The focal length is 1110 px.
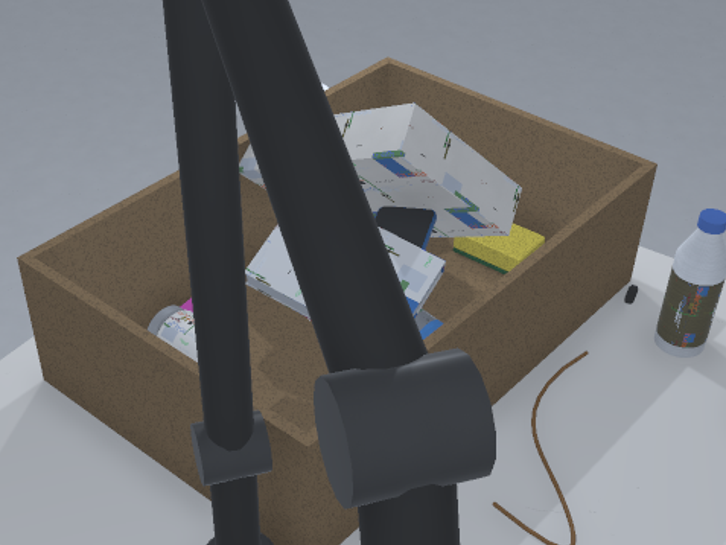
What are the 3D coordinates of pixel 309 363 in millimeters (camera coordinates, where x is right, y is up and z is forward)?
(-61, -103, 1256)

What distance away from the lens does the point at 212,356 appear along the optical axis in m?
0.83

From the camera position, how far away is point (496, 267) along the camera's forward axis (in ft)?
4.59

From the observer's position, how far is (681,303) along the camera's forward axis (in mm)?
1245

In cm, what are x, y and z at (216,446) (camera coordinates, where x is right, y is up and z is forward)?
(-11.8, -14.0, 88.4)

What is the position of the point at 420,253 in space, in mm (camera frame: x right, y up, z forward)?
(59, 19, 1142)

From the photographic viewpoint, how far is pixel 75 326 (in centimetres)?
110.9

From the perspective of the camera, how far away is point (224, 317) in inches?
31.68

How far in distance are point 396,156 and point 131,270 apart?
337mm

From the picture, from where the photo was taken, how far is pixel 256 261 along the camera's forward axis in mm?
1134

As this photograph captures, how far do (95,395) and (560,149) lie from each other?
2.053ft

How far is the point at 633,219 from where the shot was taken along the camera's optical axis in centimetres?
131.3

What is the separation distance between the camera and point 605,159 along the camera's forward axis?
132.6 centimetres

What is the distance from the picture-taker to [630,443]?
1.17m
